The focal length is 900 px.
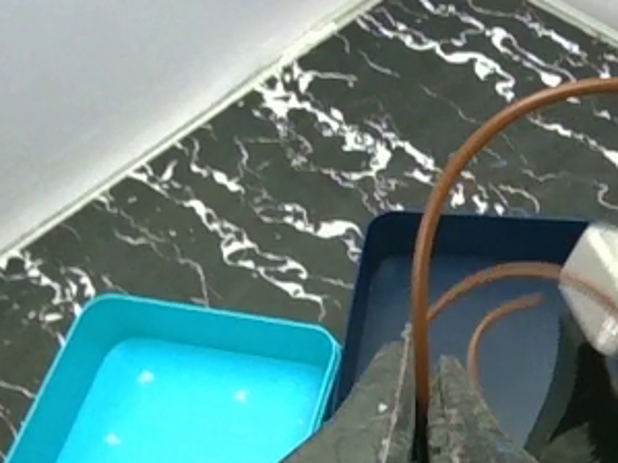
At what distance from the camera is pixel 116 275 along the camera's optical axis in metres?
0.721

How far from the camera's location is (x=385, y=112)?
78.6 centimetres

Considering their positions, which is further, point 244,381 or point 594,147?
point 594,147

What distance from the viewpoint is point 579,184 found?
2.307 feet

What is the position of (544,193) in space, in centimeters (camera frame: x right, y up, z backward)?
(19.0, 3.1, -70.3)

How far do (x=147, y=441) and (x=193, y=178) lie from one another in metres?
0.238

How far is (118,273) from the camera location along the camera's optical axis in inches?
28.39

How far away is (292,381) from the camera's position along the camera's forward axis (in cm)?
63.4

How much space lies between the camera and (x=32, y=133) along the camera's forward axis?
0.735 metres

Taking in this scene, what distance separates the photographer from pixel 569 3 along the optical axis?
0.888m

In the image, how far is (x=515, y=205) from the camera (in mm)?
699

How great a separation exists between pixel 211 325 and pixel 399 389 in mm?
523

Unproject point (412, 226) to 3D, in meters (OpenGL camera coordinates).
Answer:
(0.078, 0.004, -0.658)

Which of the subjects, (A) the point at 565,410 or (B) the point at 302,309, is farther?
(B) the point at 302,309

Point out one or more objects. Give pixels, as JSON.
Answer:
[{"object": "brown cable", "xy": [610, 87]}]

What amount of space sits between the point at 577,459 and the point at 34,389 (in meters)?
0.434

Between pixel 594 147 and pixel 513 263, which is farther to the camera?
pixel 594 147

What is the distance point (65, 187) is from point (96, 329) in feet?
0.562
